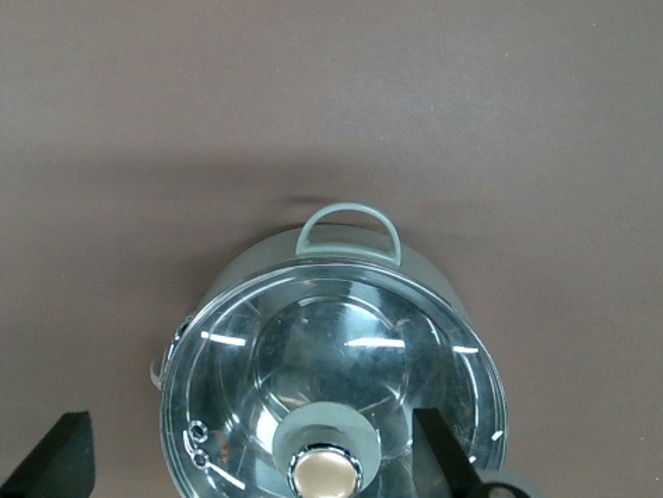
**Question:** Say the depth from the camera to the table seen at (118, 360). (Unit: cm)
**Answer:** About 51.7 cm.

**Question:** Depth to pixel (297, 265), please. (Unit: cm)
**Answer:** About 35.9 cm.

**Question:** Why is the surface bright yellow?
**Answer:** It isn't; it's brown.

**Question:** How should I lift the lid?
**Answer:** Grip the round knob in the middle and lift it straight up, taking care with the glass.

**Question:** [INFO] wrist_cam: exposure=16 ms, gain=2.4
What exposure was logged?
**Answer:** The logged exposure was 16 ms.

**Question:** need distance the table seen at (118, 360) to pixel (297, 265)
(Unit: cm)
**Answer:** About 26.3 cm.

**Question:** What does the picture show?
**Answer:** A pale green pot with a clear lid sits on a plain brown surface, with dark gripper fingers at the bottom edge.

